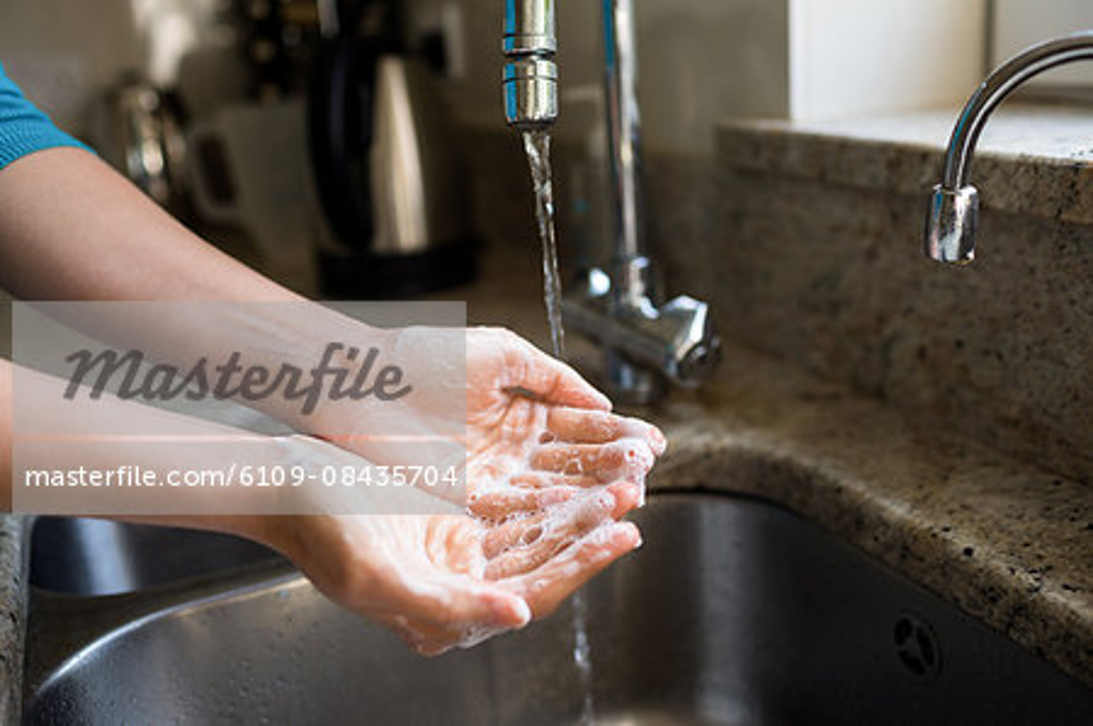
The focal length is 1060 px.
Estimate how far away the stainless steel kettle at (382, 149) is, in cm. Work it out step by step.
Opposite edges: (376, 0), (399, 297)
Actual size ≈ 35.0 cm
Size in the image = √((399 - 376)² + (297 - 0)²) = 298 px
Depth = focal length × actual size / size in the image = 1060 × 35.0 / 298 = 124.5 cm
